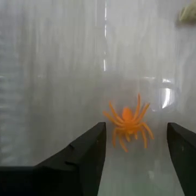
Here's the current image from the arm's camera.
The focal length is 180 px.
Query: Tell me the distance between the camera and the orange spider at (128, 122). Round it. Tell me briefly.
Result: Approximately 11 centimeters.
